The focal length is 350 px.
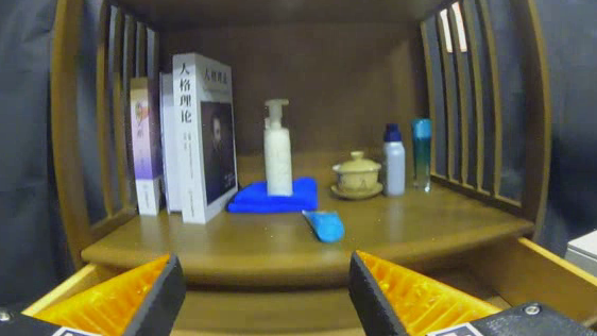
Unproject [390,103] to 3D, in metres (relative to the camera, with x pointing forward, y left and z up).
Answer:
(0.674, -0.187, 0.142)

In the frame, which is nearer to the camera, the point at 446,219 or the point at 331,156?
the point at 446,219

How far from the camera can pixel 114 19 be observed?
42.4 cm

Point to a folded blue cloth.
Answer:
(261,202)

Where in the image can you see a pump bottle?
[276,150]

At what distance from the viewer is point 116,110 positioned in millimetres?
434

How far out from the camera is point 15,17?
0.669m

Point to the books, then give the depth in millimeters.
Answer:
[190,136], 449 millimeters

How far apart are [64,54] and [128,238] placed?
264mm

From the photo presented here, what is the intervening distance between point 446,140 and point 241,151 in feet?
1.270

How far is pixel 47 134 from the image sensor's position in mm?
797

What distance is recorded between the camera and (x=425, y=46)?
630 mm

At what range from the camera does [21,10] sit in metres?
0.688

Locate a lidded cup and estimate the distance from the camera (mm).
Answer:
(357, 177), 555 mm

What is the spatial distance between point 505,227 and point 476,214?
6.7 centimetres

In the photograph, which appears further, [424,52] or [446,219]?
[424,52]

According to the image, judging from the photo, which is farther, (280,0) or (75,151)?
(280,0)

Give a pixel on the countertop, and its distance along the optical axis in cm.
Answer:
(424, 224), 42.9 cm

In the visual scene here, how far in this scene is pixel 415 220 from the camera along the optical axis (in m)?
0.450

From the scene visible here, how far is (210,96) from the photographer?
493mm

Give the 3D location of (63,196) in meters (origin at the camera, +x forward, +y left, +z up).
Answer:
(0.306, 0.243, -0.045)

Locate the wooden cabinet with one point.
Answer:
(84, 34)

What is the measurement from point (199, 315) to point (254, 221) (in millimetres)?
169
